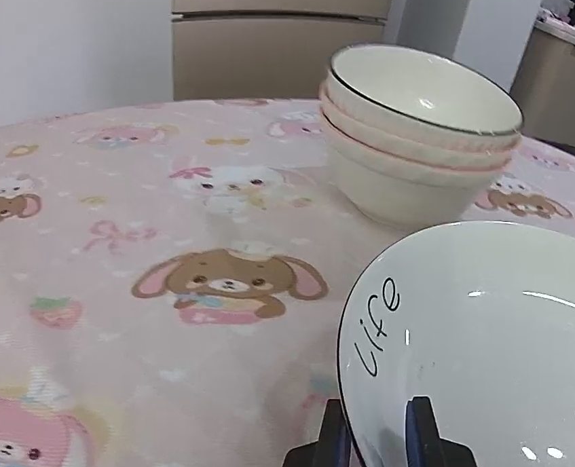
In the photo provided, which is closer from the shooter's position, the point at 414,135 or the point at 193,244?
the point at 414,135

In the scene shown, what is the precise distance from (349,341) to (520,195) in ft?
0.86

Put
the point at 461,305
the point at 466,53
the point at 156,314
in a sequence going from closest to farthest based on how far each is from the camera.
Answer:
the point at 461,305 < the point at 156,314 < the point at 466,53

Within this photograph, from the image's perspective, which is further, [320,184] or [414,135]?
[320,184]

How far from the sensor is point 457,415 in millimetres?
137

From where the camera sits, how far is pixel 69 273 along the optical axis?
213 mm

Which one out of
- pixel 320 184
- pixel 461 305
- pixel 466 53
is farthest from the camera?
pixel 466 53

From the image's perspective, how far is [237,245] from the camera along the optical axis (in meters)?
0.23

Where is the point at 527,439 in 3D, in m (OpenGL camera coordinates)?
(0.096, -0.083, -0.133)

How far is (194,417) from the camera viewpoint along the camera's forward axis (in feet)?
0.50

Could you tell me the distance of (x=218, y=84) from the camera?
3.330ft

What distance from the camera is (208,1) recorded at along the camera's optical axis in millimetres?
876

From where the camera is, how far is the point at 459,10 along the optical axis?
104.3cm

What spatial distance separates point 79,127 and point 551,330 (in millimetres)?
411

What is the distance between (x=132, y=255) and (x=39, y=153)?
190 mm

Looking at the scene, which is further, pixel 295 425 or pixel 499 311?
pixel 499 311

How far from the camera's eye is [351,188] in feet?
0.80

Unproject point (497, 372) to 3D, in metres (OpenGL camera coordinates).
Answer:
(0.089, -0.058, -0.154)

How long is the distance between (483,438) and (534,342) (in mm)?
60

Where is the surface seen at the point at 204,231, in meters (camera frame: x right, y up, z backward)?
(-0.049, 0.002, -0.244)

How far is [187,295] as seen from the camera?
204 mm

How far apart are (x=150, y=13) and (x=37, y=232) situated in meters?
1.38

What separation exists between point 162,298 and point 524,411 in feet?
0.58
